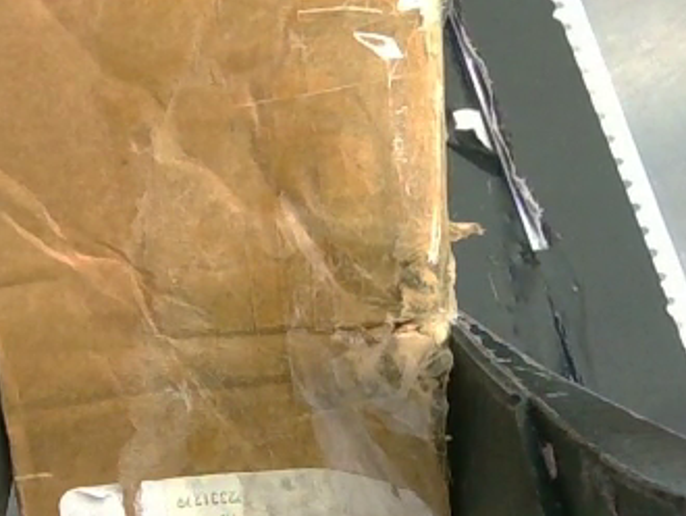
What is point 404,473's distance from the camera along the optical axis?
12.8 cm

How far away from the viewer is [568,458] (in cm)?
9.2

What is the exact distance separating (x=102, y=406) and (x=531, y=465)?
6.3 cm

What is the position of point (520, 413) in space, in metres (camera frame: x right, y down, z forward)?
(0.021, 0.019, 0.103)

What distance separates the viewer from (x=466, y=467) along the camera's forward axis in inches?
4.81

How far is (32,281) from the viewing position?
0.12 m

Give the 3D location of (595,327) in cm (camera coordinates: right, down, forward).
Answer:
(10.5, 2.9, 36.1)

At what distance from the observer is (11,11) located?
105 millimetres

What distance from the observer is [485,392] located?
114 millimetres

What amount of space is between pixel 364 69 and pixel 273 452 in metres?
0.06

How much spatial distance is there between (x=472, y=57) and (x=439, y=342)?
0.865ft

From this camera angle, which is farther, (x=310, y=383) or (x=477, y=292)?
(x=477, y=292)

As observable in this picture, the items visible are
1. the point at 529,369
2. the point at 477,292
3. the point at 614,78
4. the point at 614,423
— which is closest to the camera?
the point at 614,423

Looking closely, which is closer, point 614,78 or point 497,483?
point 497,483

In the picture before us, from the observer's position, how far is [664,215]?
382mm

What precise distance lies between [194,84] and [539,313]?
0.881 feet

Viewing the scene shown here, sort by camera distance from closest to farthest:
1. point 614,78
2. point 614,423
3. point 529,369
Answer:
point 614,423, point 529,369, point 614,78

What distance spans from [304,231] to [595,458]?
0.05m

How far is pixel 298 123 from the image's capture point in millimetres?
114

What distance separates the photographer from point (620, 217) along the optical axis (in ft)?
1.23

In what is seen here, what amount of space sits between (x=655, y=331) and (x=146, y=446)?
293mm

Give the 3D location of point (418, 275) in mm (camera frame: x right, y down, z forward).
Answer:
(11, 2, 121)
